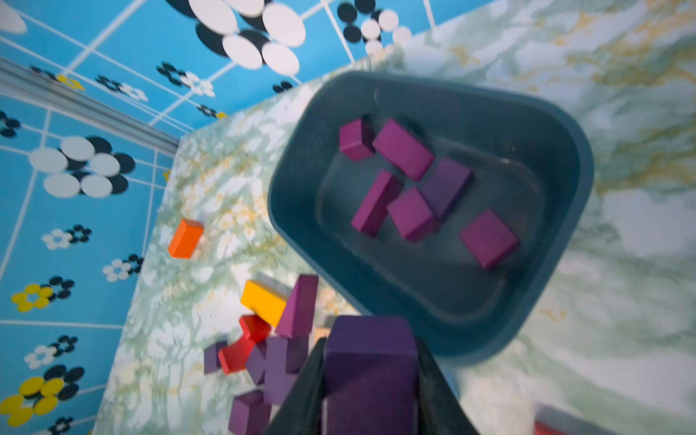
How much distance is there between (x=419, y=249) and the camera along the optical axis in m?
0.221

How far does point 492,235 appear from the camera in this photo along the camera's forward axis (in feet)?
0.555

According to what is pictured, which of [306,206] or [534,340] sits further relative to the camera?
[306,206]

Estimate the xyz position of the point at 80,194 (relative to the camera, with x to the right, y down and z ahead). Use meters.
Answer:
(-0.586, -0.035, 0.505)

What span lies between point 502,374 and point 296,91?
416 mm

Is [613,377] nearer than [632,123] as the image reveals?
Yes

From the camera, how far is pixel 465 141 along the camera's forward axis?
0.720 feet

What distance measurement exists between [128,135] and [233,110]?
0.285 m

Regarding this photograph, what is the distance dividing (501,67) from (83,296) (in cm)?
81.4

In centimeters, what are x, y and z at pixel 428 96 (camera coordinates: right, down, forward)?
(5.4, -8.8, 19.9)

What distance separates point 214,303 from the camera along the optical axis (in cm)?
35.8

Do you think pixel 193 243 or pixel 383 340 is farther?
pixel 193 243

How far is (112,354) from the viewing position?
1.748ft

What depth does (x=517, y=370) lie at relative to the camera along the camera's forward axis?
0.554 ft

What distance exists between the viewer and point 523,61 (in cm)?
22.1

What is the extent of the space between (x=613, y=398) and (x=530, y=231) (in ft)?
0.330

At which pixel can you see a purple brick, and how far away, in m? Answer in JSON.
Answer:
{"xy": [371, 357], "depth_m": 0.074}

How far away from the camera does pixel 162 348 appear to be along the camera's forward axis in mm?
400
